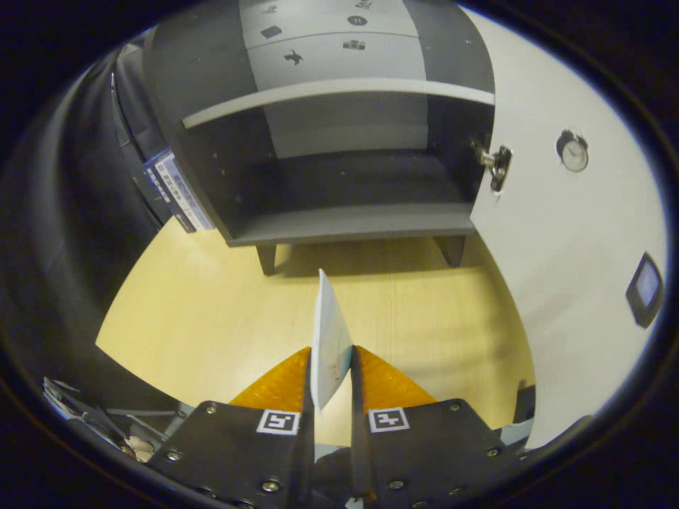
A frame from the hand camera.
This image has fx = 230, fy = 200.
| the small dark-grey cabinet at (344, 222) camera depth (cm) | 29.4 |
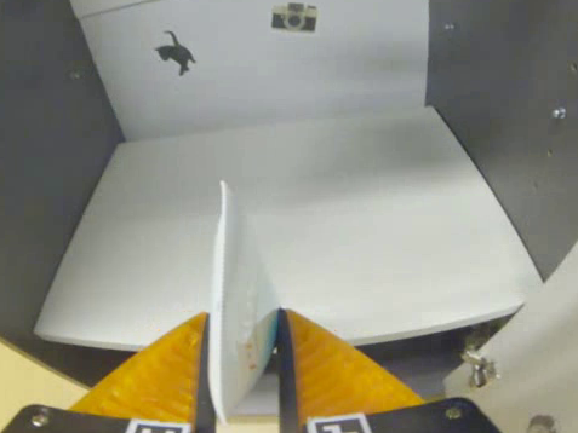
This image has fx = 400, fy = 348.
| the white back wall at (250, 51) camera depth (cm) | 36.0 |
